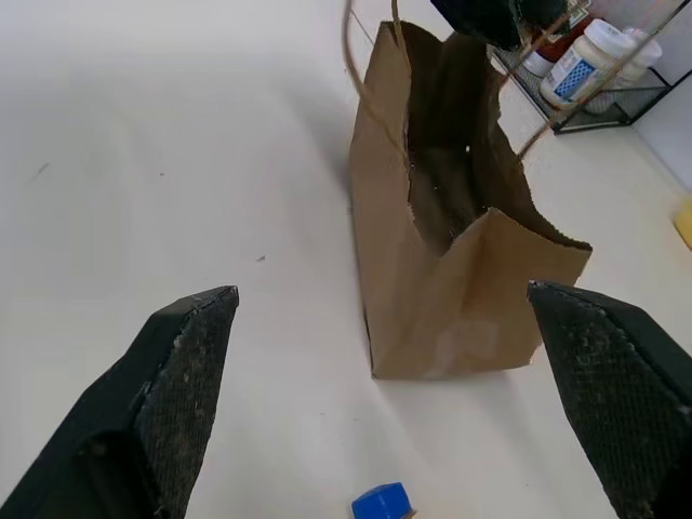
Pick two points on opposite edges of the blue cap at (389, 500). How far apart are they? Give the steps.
True span ~ 2.9 cm
Opposite edges: (355, 500), (409, 500)
Span in the image = 409 - 355 = 54 px
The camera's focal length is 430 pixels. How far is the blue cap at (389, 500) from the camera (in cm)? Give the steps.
Depth = focal length * true span / span in the image = 430 * 2.9 / 54 = 23.1 cm
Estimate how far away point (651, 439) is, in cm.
6.3
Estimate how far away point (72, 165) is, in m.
0.28
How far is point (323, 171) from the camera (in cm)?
36.2
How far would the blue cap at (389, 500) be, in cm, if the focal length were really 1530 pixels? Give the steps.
Depth = focal length * true span / span in the image = 1530 * 2.9 / 54 = 82.2 cm
